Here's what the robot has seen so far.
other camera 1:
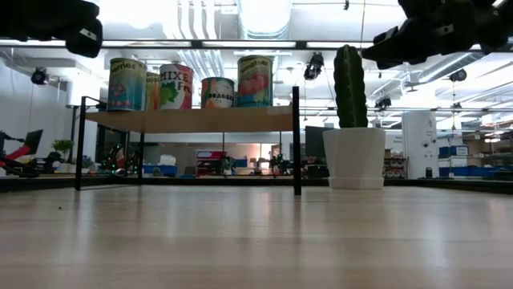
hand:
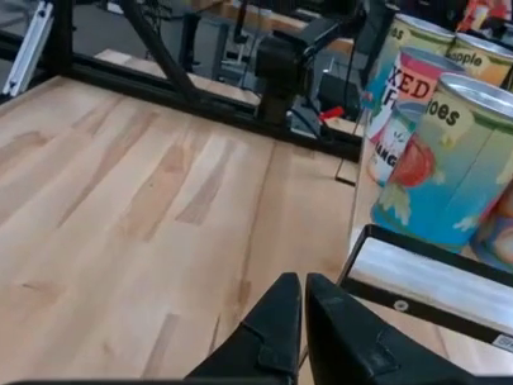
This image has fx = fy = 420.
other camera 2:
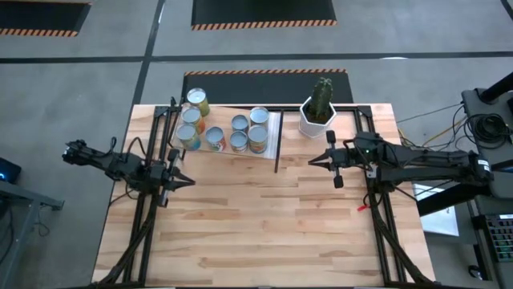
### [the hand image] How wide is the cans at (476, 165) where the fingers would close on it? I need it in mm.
57

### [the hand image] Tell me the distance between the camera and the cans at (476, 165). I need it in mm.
222

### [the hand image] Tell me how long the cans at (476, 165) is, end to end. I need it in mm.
103

